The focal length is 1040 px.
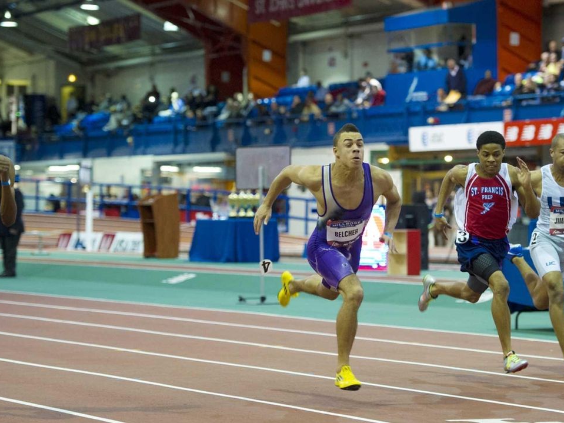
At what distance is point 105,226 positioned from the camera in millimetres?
35460

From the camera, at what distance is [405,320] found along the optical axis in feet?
46.5

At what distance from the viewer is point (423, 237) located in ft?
68.9

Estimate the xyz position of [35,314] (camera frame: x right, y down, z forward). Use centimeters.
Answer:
(-360, 150, 1521)

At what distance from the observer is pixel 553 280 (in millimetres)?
9374

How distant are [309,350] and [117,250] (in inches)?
730

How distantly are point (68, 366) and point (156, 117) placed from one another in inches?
1239

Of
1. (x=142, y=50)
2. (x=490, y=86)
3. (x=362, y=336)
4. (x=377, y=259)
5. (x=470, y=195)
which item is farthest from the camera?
(x=142, y=50)

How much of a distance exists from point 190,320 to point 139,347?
2982 mm

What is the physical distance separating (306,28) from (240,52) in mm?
2829

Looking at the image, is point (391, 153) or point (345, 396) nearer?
point (345, 396)

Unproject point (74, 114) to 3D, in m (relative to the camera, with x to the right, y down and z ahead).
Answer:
(-9.65, -4.52, 48.47)

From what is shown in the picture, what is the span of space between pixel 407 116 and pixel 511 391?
2316cm

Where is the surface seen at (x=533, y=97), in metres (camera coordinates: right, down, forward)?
(6.55, -2.98, 27.09)

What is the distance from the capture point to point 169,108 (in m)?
42.1

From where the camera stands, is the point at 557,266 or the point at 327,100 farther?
the point at 327,100

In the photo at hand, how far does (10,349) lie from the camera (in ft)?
36.4

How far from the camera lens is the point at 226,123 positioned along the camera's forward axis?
1443 inches

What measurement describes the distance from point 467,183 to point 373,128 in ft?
74.5

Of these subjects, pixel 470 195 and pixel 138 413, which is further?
pixel 470 195

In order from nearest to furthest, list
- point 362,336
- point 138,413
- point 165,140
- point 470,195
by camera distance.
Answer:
point 138,413
point 470,195
point 362,336
point 165,140

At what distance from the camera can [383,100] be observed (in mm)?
32957

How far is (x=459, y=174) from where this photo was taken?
30.9ft
